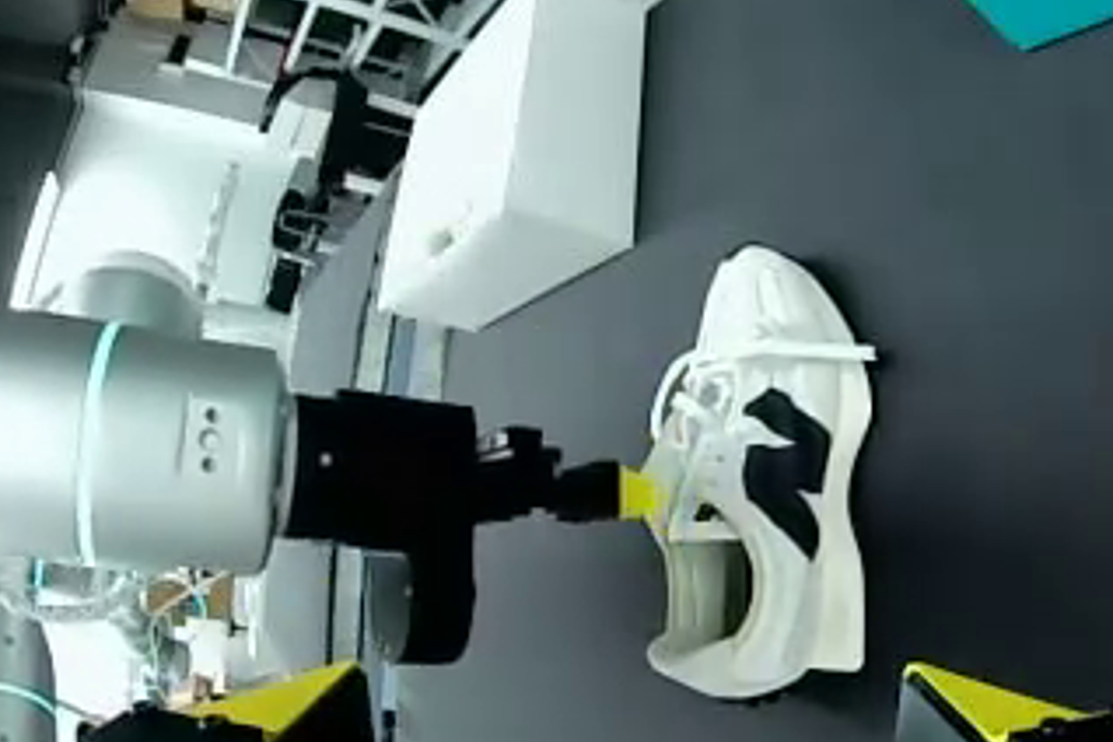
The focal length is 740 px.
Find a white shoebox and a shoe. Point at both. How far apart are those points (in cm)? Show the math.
White shoebox: pixel (519, 180), depth: about 62.0 cm
Shoe: pixel (761, 421), depth: about 42.0 cm
Gap in the image plane: about 27.2 cm
Depth gap = 62.0 - 42.0 = 20.0 cm
Distance = sqrt(gap in the image plane^2 + depth gap^2) = sqrt(27.2^2 + 20.0^2) = 33.8 cm
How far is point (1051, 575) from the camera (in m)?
0.324
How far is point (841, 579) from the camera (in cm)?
41.0
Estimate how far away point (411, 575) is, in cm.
28.4
